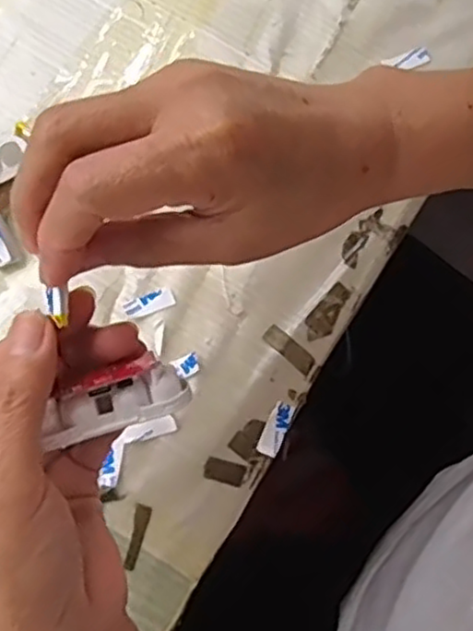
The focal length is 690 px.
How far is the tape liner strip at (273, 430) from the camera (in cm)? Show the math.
Edge pixels: (287, 402), (264, 456)
True size ≈ 2.9 cm
Apparent size = √((287 - 264)² + (456 - 402)²) = 59 px
Depth = focal length · true size / apparent size = 690 · 2.9 / 59 = 33.9 cm
